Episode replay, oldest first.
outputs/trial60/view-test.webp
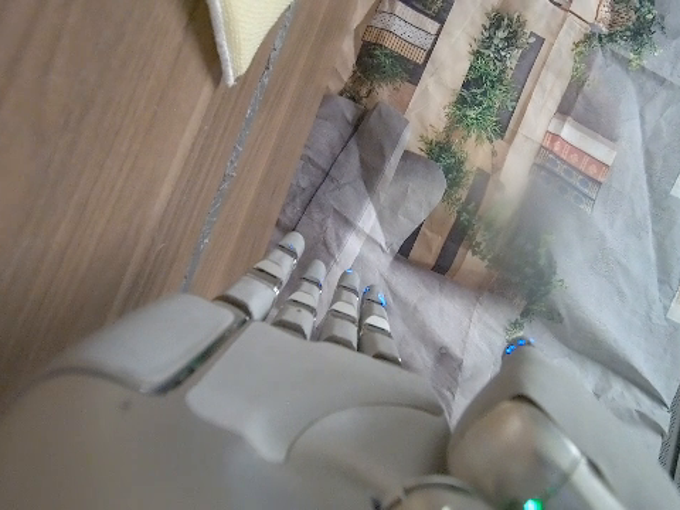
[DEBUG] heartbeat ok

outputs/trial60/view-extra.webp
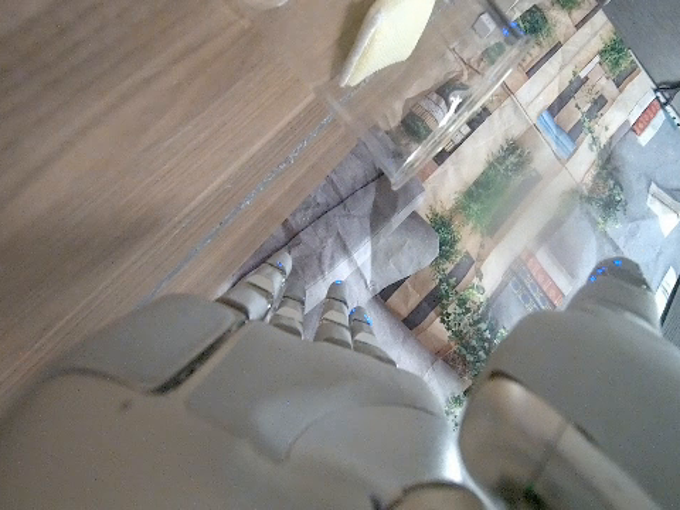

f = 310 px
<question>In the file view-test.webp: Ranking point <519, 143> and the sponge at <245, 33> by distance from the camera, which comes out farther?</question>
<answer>point <519, 143></answer>
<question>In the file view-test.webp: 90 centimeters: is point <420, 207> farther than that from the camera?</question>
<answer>no</answer>
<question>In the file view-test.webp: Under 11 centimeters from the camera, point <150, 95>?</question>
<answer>no</answer>
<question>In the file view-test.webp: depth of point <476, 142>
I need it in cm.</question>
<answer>57 centimeters</answer>
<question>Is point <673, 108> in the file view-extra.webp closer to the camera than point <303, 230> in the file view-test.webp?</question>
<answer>no</answer>
